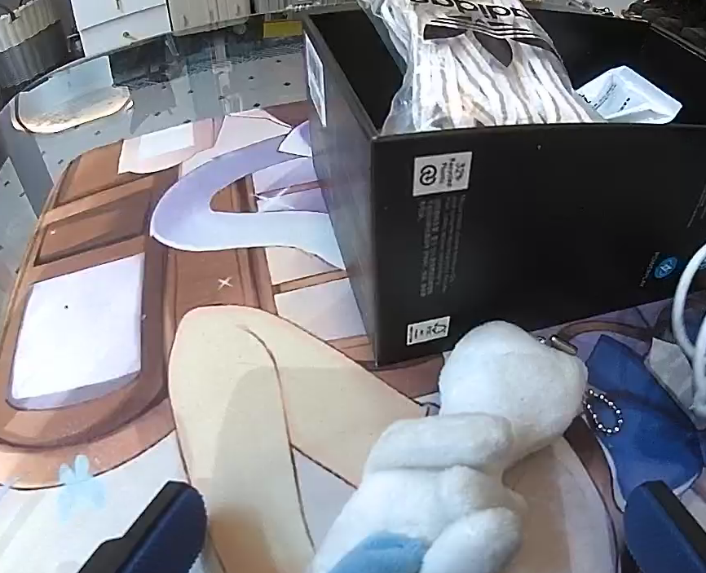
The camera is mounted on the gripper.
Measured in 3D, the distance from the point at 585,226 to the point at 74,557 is seventeen centimetres.
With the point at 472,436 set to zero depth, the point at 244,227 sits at eleven centimetres.
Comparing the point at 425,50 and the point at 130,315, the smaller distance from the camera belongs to the point at 425,50.
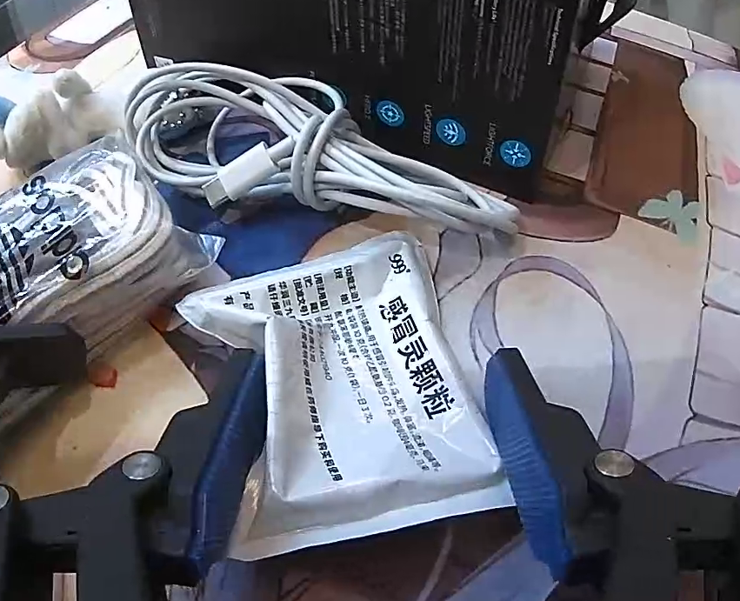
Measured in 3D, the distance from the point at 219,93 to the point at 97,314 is eight centimetres.
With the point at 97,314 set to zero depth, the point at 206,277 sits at two centimetres.
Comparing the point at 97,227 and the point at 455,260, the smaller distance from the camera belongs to the point at 97,227.
